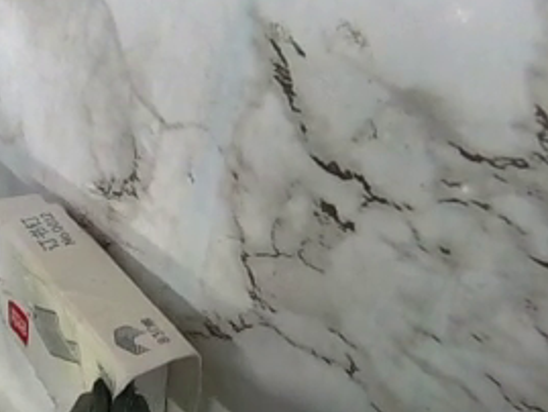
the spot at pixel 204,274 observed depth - 14.4 cm.
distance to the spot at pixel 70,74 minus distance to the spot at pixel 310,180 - 3.7 cm.
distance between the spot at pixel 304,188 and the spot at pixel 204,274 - 3.2 cm.
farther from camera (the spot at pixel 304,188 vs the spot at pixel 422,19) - The spot at pixel 304,188.
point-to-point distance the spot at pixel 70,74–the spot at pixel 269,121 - 5.4 cm.
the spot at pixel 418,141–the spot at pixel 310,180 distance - 2.0 cm.
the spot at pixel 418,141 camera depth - 10.6 cm.
